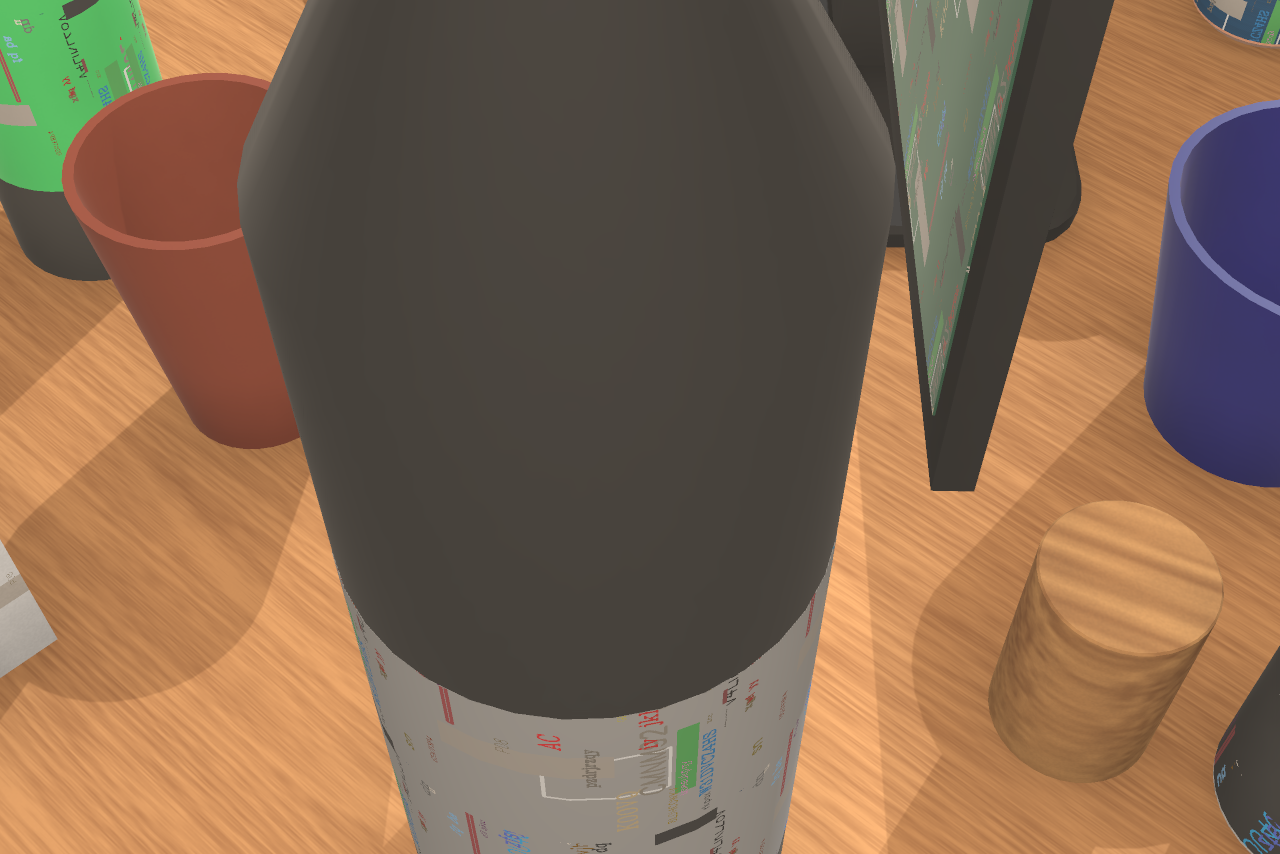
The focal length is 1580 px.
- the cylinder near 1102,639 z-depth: 0.36 meters.
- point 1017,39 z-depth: 0.22 meters.
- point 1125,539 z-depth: 0.37 meters.
